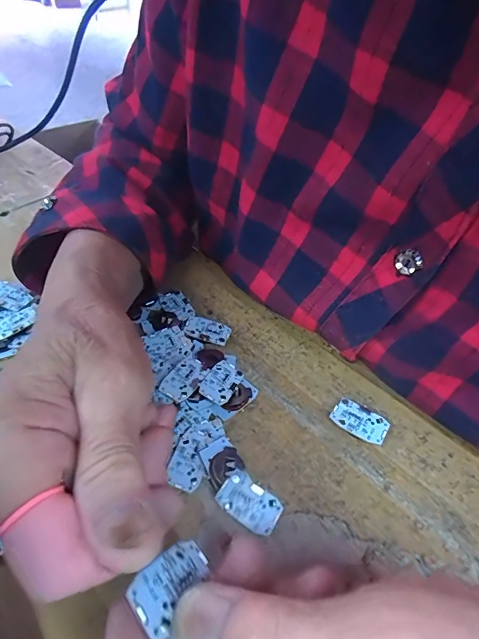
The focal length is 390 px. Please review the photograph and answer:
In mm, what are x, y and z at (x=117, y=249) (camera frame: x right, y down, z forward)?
(-70, -40, 225)

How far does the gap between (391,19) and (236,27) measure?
8.9 cm

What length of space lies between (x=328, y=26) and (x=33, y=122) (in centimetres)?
233.3

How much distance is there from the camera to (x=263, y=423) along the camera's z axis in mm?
223

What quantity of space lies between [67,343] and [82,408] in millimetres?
25

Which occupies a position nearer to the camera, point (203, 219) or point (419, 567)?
point (419, 567)

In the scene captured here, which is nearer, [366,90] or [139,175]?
[366,90]

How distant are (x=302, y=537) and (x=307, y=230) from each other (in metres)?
0.163

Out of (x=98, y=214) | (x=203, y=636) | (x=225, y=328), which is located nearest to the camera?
(x=203, y=636)

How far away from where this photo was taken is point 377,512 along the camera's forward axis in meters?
0.189

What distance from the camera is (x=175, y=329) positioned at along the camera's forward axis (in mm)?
260

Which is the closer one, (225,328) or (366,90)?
(366,90)

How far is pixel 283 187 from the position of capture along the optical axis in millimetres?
221

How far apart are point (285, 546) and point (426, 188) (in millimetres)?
172

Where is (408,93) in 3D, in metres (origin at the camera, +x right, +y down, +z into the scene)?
(0.069, -0.092, 0.159)

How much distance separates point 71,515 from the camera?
0.120 m

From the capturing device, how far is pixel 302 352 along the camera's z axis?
0.257 metres

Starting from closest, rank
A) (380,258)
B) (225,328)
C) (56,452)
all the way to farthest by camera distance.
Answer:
(56,452)
(380,258)
(225,328)

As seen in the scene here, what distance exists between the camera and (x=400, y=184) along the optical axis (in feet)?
0.572

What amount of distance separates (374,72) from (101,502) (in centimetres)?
19.1

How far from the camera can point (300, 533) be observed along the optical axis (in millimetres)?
184

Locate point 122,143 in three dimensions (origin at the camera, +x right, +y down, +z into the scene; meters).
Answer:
(-0.089, -0.134, 0.297)

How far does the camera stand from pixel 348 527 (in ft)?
0.606
